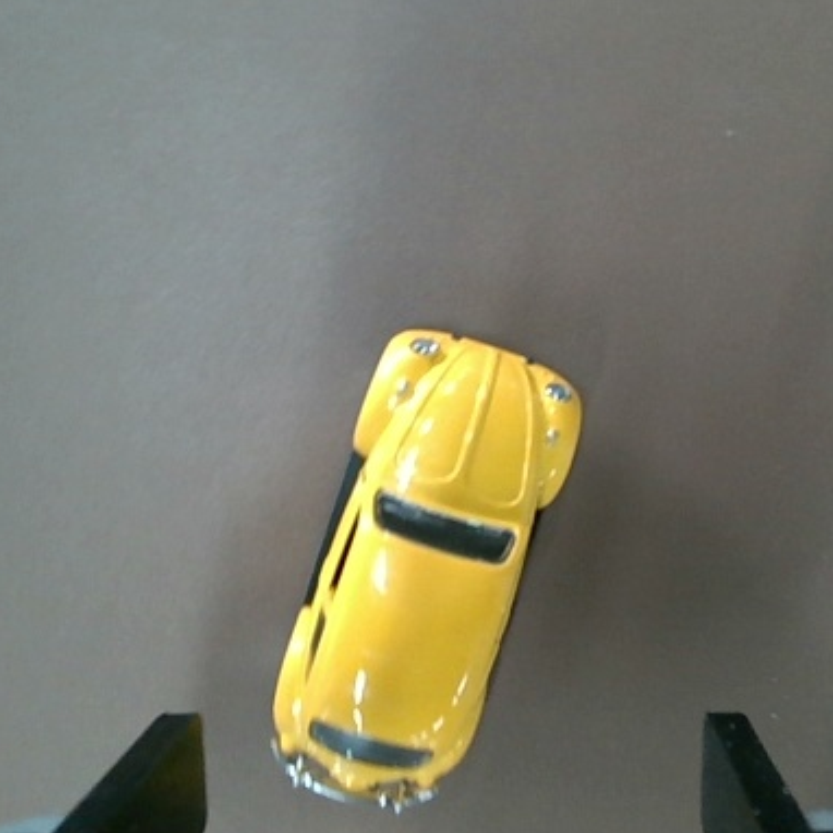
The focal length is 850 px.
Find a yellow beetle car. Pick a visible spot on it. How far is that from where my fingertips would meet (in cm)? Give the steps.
Where the fingertips would meet: at (455, 728), depth ~ 16.4 cm
Yellow beetle car: at (465, 441), depth ~ 17.5 cm
Forward = object depth - fingertip depth = 17.5 - 16.4 = 1.1 cm
Right of the fingertips ~ 0.2 cm
Down from the fingertips ~ -5.5 cm
Total distance = sqrt(forward**2 + right**2 + down**2) = sqrt(1.1**2 + 0.2**2 + (-5.5)**2) = 5.6 cm
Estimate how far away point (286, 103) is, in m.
0.189
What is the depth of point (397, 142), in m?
0.192
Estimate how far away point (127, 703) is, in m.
0.201
